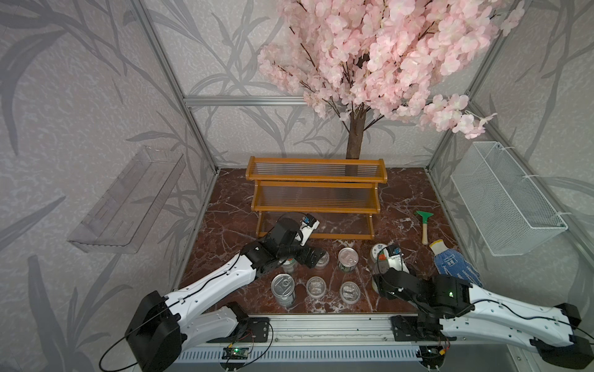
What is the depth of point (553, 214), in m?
0.610
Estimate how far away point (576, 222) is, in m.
0.581
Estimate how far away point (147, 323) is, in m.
0.392
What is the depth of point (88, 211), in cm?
57.7
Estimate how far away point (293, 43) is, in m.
0.725
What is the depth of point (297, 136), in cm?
113.4
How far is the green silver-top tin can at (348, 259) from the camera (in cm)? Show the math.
Endpoints: (348, 247), (348, 271)
True size ≈ 8.7 cm
Apparent size = 271 - 247 = 24 px
Focal length ≈ 230 px
Depth = focal length * true size / apparent size = 230 * 8.7 / 24 = 83.4 cm
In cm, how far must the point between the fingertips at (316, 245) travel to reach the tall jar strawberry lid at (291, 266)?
12.5
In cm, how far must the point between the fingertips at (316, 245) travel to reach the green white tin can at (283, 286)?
16.7
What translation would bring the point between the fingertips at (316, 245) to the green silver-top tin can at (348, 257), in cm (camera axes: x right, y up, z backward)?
12.2, -6.2, -6.4
